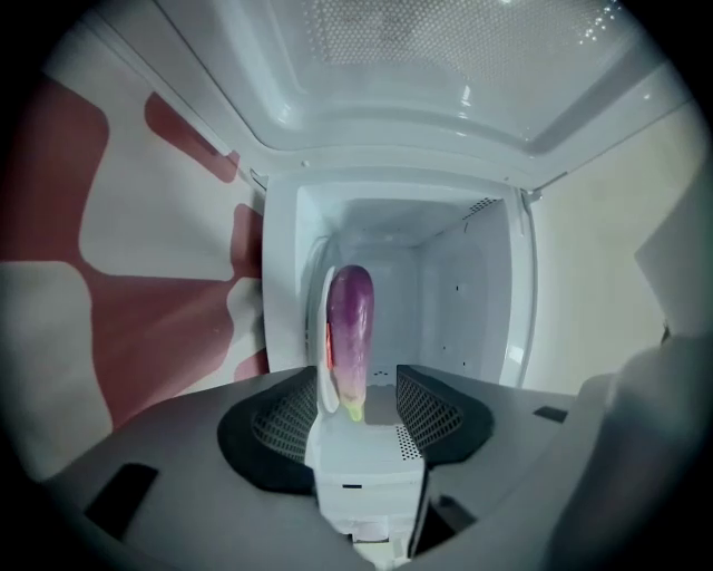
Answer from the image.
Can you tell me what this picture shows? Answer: A wide-angle view past a gripper's two dark-padded fingers shows a purple eggplant and a white plate in front of an open white microwave, with a red and white patterned surface on the left.
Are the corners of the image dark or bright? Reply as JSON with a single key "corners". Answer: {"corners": "dark"}
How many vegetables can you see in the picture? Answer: There is one vegetable in view.
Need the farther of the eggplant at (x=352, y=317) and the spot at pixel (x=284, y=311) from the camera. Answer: Given the eggplant at (x=352, y=317) and the spot at pixel (x=284, y=311), the farther one from the lens is the eggplant at (x=352, y=317).
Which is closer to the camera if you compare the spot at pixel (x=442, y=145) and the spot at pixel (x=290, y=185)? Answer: Out of the spot at pixel (x=442, y=145) and the spot at pixel (x=290, y=185), closest to the camera is the spot at pixel (x=442, y=145).
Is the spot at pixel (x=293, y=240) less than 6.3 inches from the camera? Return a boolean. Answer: true
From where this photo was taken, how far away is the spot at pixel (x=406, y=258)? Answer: The camera is separated from the spot at pixel (x=406, y=258) by 14.4 inches.
